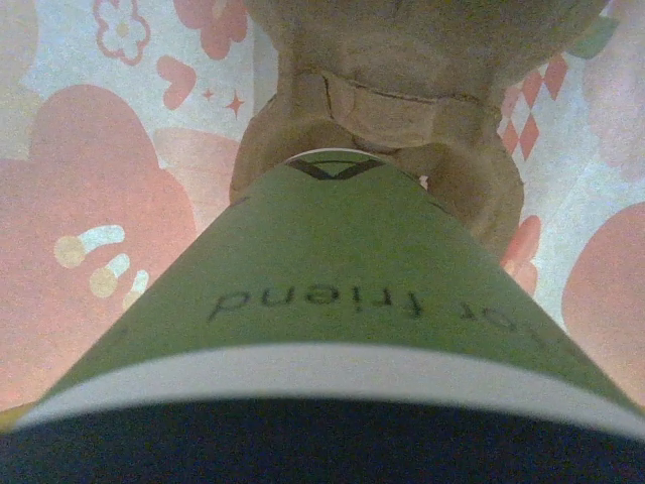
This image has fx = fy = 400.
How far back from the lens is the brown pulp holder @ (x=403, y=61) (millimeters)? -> 143 millimetres
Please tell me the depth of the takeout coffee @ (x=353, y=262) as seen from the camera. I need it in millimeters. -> 67 millimetres
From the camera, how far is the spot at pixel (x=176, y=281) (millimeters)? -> 71 millimetres
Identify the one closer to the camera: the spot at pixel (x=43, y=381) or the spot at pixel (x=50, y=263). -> the spot at pixel (x=50, y=263)
